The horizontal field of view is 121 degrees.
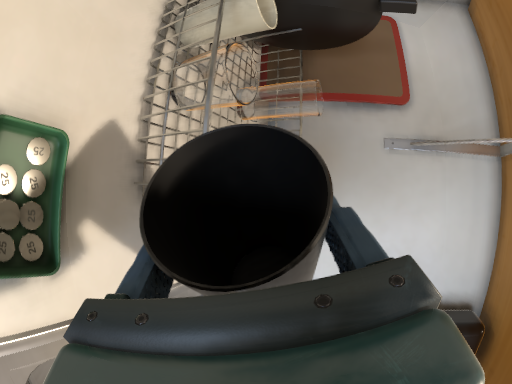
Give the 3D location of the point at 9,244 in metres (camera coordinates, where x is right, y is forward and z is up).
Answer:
(-0.197, 0.118, -0.042)

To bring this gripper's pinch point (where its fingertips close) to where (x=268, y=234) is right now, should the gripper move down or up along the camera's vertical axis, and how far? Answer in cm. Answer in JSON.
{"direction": "down", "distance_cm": 2.4}

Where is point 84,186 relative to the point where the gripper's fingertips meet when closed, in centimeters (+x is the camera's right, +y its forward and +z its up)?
(-15.9, 4.1, 2.0)

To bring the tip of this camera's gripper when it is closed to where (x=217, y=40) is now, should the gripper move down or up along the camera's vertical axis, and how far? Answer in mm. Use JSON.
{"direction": "up", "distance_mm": 157}

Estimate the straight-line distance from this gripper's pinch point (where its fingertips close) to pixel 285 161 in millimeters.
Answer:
43

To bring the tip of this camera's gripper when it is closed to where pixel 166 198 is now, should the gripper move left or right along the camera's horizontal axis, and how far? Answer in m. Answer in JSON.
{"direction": "left", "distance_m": 0.043}

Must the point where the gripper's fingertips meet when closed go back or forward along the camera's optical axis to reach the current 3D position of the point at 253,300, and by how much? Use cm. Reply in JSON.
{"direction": "back", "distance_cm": 9.2}

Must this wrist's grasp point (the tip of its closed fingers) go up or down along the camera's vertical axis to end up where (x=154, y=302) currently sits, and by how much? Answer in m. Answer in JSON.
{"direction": "down", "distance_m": 0.018}

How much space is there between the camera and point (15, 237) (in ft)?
0.412

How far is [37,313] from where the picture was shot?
0.136 metres

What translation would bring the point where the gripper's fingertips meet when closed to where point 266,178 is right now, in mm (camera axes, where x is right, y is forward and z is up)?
(12, 4, 24)

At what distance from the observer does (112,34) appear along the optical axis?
0.629 ft

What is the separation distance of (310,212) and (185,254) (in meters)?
0.079

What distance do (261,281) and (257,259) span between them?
0.166 meters

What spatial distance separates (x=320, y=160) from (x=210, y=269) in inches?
4.79

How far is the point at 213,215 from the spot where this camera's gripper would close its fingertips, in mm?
32

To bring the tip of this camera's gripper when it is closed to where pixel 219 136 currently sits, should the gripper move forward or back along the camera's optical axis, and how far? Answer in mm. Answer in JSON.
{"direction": "back", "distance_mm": 23}

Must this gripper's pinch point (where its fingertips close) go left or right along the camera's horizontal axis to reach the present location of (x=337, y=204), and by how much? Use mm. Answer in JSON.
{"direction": "right", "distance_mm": 48}

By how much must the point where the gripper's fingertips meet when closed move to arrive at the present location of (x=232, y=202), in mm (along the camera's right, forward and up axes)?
(-12, 23, 7)

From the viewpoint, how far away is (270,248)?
24.2 centimetres
